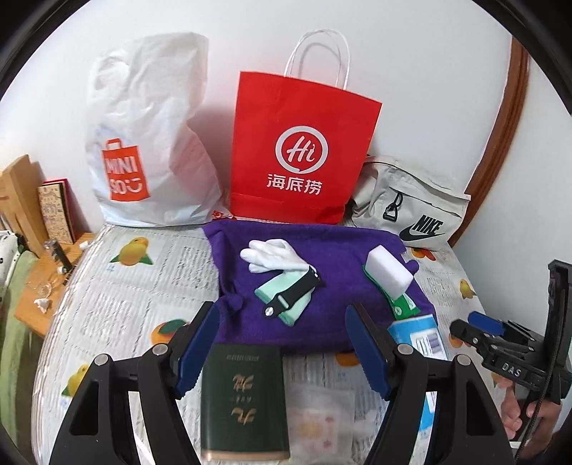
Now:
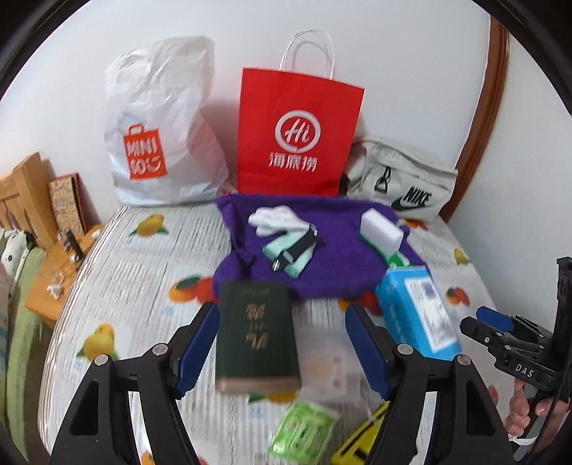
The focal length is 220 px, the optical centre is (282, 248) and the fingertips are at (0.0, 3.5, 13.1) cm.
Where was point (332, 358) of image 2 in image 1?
[324, 418]
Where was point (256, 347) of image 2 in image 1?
[243, 421]
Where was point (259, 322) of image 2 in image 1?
[246, 394]
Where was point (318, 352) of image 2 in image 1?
[311, 411]
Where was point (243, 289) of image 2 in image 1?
[230, 354]
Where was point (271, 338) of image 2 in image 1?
[259, 412]
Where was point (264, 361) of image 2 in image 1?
[250, 436]
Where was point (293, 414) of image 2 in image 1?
out of view
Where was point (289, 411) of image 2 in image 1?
out of view
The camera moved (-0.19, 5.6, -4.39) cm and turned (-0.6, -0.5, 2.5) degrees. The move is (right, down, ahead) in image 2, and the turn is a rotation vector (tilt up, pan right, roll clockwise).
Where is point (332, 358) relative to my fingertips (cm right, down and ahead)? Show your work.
In image 1: (324, 418)
Lens distortion: too large to triangulate
Depth by eye ≈ 23.9 cm
Right of the camera ≈ 6.1 cm
Down from the camera ≈ 13.3 cm
From the fingertips = (right, down, depth) - fingertips = (6.1, 13.3, 23.9) - (0.0, 3.5, 13.1) = (6.1, 9.8, 10.8) cm
Would closing now pinch that exact spot? no
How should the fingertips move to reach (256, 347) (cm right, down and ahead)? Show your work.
In image 1: (243, 421)
Lens distortion: too large to triangulate
Depth by eye ≈ 19.0 cm
Right of the camera ≈ -2.4 cm
Down from the camera ≈ 9.2 cm
From the fingertips = (right, down, depth) - fingertips = (-2.4, 9.2, 19.0) - (0.0, 3.5, 13.1) = (-2.4, 5.7, 5.9) cm
Would closing now pinch that exact spot? no
